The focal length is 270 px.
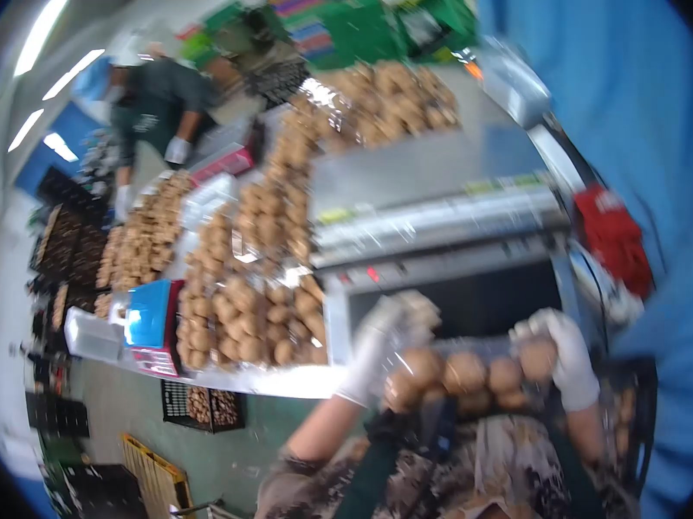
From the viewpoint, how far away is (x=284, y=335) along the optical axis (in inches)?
21.33

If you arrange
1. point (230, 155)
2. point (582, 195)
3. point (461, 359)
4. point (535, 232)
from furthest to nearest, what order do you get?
point (230, 155)
point (582, 195)
point (535, 232)
point (461, 359)

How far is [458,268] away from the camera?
1.418 feet

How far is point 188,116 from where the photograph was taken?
0.875 meters

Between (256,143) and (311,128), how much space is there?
340 mm

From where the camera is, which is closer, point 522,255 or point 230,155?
point 522,255

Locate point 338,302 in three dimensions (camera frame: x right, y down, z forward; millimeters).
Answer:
(-15, 79, 482)

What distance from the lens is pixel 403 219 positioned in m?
0.441

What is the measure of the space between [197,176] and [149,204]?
0.326 metres

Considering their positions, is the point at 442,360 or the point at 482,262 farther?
the point at 482,262

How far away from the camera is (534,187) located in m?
0.378

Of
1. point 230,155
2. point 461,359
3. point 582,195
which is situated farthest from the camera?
point 230,155

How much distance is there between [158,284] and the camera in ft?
2.257

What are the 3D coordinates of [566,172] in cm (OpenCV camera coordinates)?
(55.6, -22.4, 47.7)

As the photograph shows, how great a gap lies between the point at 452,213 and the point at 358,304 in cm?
23.3

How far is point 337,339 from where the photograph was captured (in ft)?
1.555

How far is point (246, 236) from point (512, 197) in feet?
1.901

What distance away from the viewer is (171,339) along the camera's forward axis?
629mm

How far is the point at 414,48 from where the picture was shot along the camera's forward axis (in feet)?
3.266

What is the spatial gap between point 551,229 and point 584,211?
0.698 ft

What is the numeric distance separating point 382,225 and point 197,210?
2.268 ft

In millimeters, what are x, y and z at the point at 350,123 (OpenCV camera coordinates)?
(9, -415, 733)
